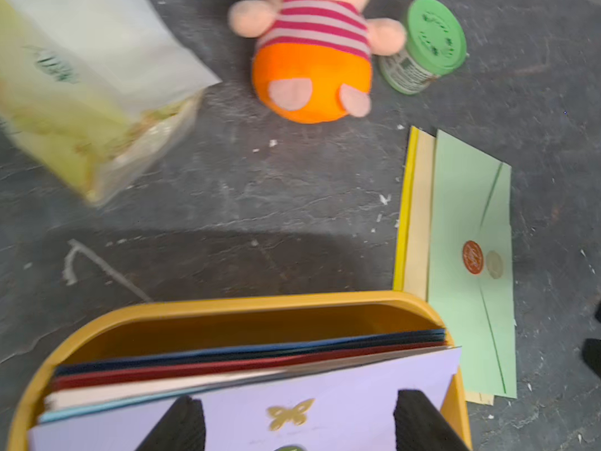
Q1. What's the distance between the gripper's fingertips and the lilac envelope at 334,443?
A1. My estimate: 144 millimeters.

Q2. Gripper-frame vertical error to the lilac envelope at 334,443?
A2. It's 123 millimeters down.

